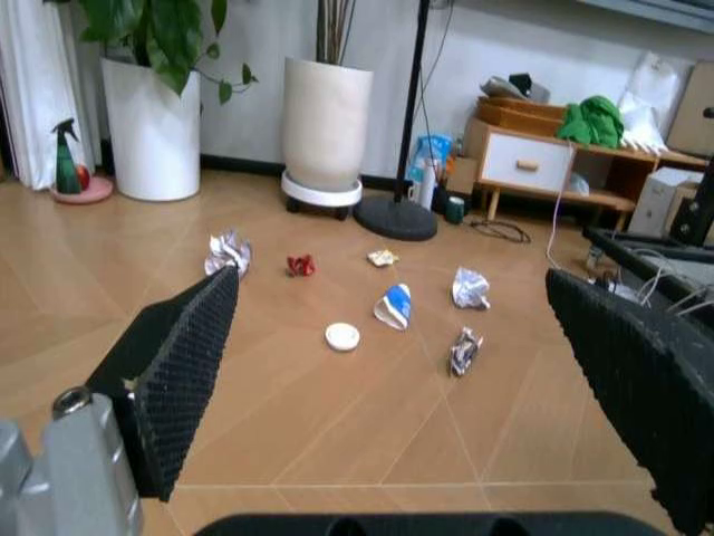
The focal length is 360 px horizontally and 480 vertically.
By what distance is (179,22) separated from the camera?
4.272ft

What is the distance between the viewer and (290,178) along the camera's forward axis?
1.678 m

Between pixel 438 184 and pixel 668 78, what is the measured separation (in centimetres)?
156.6

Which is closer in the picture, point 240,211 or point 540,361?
point 540,361

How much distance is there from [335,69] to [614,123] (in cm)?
158.0

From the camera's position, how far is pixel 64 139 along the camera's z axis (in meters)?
1.372

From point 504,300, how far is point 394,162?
104.4cm

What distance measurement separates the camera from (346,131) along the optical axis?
1.539 meters

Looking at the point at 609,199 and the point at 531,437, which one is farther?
the point at 609,199

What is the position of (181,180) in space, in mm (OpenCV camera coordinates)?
(-758, -299, 1579)

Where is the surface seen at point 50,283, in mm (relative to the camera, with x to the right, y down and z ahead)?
(-854, 27, 1003)

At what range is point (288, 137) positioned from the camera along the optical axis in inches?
63.45

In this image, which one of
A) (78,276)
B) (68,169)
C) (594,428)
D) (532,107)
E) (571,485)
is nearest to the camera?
(571,485)

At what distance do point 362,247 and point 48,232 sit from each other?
1116 mm

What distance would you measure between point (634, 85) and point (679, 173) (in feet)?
1.708

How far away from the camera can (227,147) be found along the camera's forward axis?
200.8 cm

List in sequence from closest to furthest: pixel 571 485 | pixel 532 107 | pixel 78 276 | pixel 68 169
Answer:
pixel 571 485, pixel 78 276, pixel 68 169, pixel 532 107

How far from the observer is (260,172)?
205.7 cm

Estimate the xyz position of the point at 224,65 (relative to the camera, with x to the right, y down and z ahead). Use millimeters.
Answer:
(-676, -814, 1886)

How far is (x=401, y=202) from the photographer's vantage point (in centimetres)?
183.7

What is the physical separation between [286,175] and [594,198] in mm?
1685

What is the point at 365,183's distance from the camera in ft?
7.069

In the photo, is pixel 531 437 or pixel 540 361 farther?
pixel 540 361
